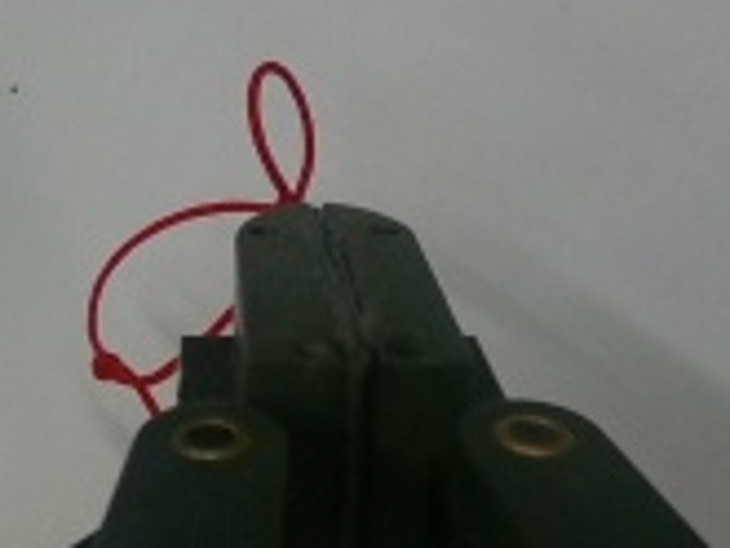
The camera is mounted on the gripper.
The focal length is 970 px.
Estimate the real-world distance between pixel (28,258) and pixel (351,68). Use meters. Digits only.
0.073
What is the depth separation between pixel (471,528) and pixel (112,395), the farther of the two in meters? Digits only.
0.094
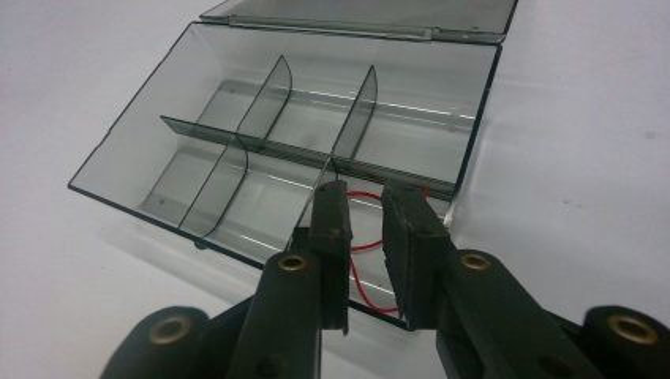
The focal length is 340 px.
Estimate the real-world distance between pixel (523,100) and pixel (122,122). Use meters. Digits only.
0.216
What is the depth separation between pixel (386,302) and pixel (157,302), the farther of the two in meters? Digits only.
0.030
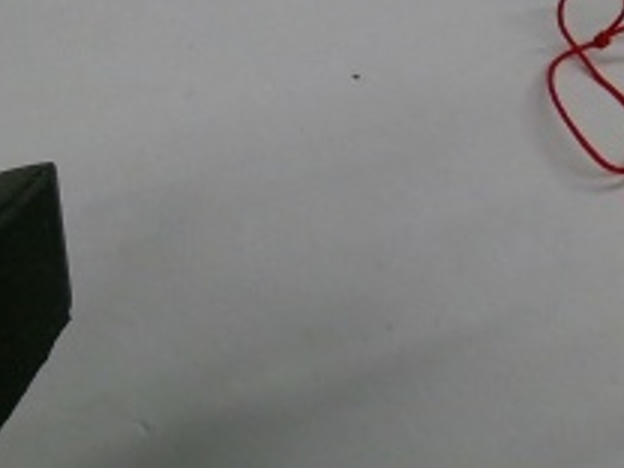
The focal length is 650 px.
Estimate the real-world distance between pixel (583,337) and pixel (76,457). Use meters. Digits only.
0.107
